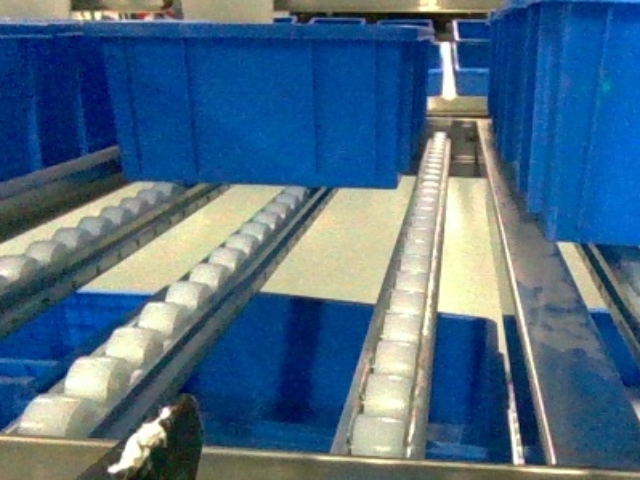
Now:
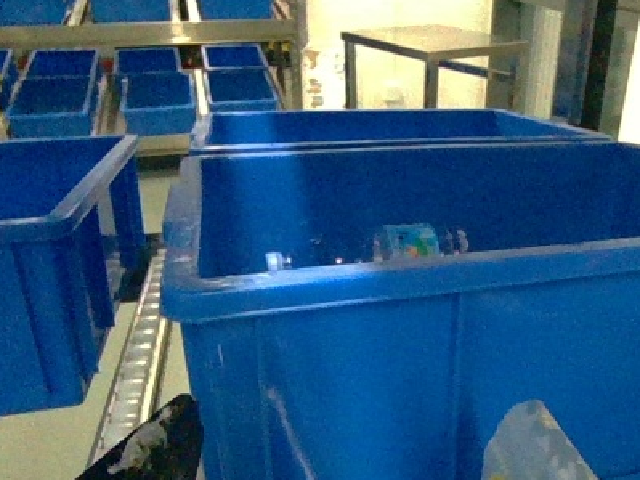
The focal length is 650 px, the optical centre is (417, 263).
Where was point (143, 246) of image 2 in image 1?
[423, 126]
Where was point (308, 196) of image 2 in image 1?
hidden
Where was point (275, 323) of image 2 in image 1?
[622, 18]
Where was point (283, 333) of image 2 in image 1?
[626, 27]
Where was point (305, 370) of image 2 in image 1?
[635, 65]
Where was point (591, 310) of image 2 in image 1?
out of view
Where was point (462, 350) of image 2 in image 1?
out of view
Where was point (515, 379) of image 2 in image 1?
out of view
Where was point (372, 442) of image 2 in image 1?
out of view
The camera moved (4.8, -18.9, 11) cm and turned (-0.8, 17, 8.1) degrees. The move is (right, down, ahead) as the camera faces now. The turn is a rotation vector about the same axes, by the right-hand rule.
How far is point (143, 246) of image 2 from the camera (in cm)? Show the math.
Match in image 1: (423, 126)
Lens distortion: small
Without the rotation = (423, 126) rotated by (0.8, -17, -8.1) degrees = (204, 124)
Shift in y = 124 - 246 = -122 px
Pixels from centre = 124 - 263 = -139 px
Depth = (focal length * move down - pixels from centre * move ahead) / shift = (650 * (-18.9) - (-139) * 11) / (-122) = (-12285 - (-1529)) / (-122) = -10756 / (-122) = 88.2 cm
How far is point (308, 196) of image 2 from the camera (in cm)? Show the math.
Match in image 1: hidden, so can't triangulate
Depth ~ 62.5 cm
